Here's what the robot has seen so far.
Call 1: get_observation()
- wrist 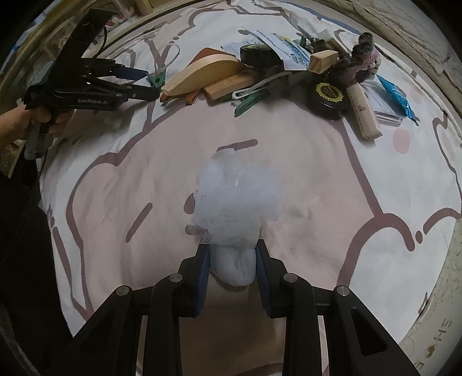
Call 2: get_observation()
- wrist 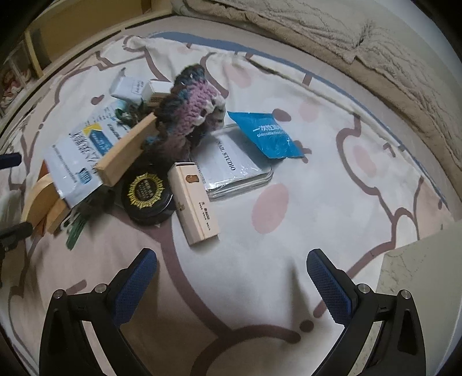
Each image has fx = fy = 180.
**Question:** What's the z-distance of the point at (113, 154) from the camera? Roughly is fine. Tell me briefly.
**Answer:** The camera is 0.10 meters from the point at (113, 154).

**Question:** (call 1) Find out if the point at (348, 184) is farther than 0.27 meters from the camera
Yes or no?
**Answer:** no

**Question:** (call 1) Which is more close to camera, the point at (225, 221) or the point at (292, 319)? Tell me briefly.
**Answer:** Closer: the point at (292, 319)

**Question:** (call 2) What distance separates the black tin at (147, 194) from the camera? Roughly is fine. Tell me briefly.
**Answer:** The depth is 0.13 meters.

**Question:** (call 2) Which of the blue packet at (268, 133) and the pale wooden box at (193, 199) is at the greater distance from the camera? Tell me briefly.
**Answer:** That would be the blue packet.

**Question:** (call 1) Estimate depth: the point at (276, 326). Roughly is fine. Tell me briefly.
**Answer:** 0.10 meters, roughly.

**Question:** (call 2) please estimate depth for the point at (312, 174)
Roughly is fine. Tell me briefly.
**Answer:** That's 0.17 meters.

